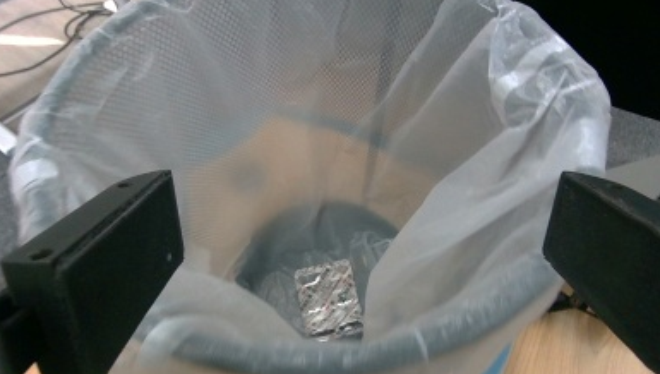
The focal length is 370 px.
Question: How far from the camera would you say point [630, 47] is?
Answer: 977 millimeters.

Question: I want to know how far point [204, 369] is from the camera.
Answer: 102 millimeters.

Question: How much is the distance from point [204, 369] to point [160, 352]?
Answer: 13 millimeters.

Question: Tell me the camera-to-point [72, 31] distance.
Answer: 1697 millimeters.

